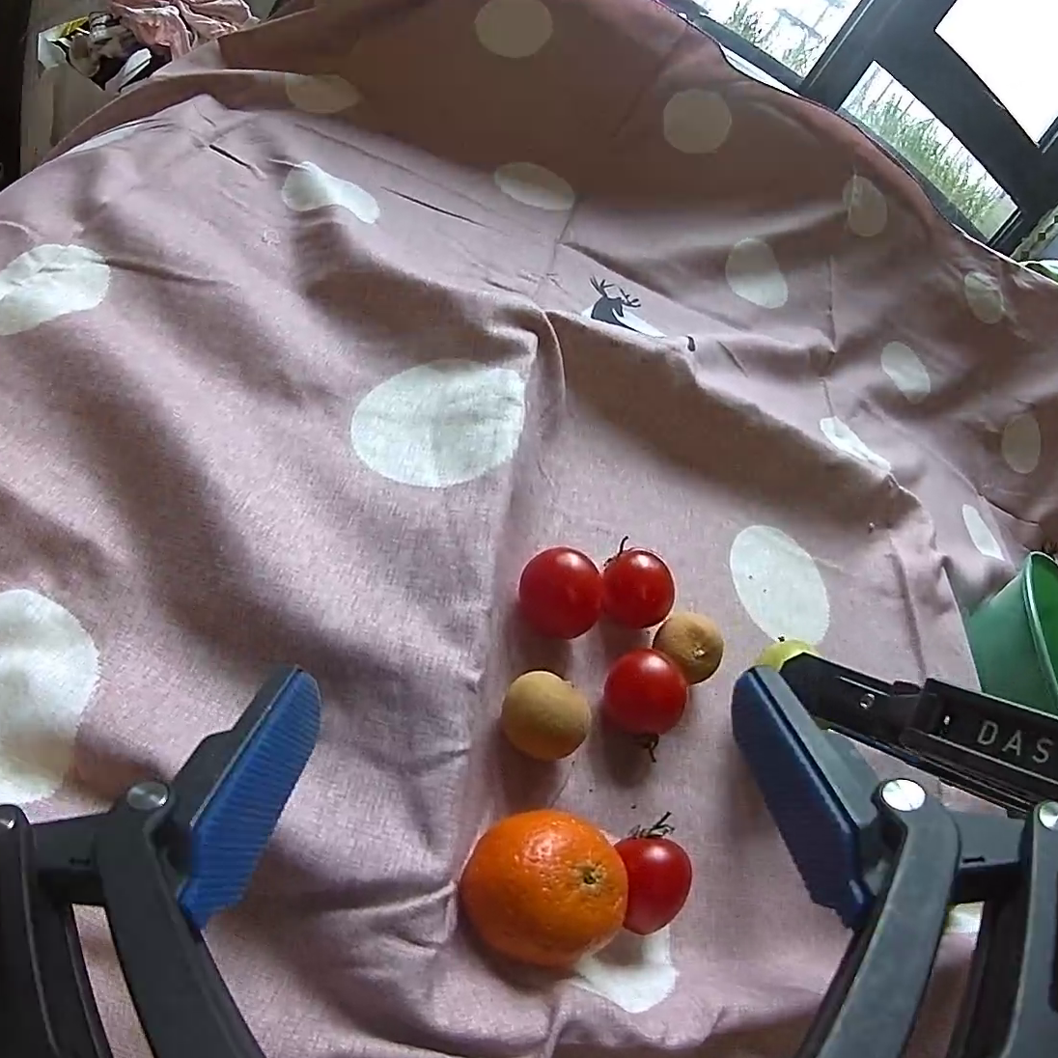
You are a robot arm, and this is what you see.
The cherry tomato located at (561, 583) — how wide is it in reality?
2.7 cm
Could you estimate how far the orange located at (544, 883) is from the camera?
11.6 cm
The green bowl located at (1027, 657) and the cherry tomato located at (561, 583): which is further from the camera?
the green bowl
